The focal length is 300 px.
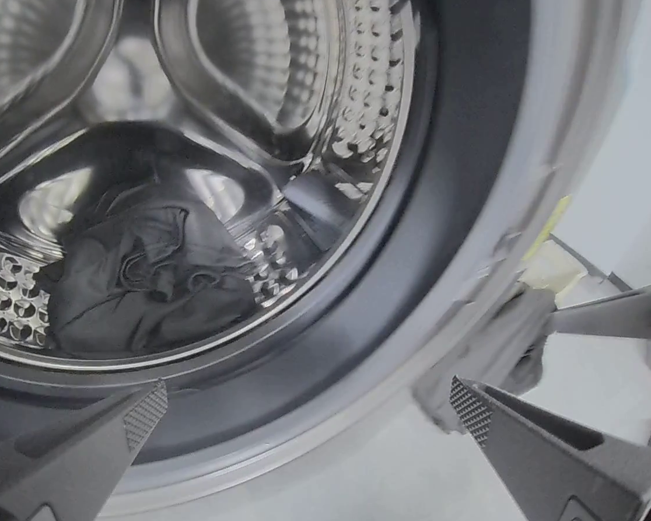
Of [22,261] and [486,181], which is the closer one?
[486,181]

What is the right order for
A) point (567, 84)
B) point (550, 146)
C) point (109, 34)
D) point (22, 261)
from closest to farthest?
point (567, 84)
point (550, 146)
point (109, 34)
point (22, 261)

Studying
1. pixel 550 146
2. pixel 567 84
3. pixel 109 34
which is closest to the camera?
pixel 567 84

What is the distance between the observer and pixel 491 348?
454 mm

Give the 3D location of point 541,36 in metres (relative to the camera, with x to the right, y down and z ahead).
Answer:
(0.072, -0.070, 0.070)

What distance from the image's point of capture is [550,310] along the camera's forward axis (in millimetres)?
432

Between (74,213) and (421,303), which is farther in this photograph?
(74,213)

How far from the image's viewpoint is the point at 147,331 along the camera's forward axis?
0.22 m

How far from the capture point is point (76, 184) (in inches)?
10.85

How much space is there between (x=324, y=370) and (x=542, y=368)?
0.50 m

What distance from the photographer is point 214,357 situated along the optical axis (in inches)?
8.18

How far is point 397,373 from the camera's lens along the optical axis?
0.24m

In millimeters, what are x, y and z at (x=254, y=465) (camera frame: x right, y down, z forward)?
(-54, 167, 217)

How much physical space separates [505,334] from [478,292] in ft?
1.01

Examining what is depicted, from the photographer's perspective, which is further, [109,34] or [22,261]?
[22,261]

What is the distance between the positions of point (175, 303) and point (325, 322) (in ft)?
0.40

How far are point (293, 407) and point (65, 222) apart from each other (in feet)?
1.15

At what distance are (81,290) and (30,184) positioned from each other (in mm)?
163

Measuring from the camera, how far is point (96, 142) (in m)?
0.25

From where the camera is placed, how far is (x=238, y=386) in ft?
0.65

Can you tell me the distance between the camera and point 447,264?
151 millimetres

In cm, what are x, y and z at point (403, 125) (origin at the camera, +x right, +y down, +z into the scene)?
(4.7, -7.9, 16.8)

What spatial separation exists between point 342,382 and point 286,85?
33.6 centimetres
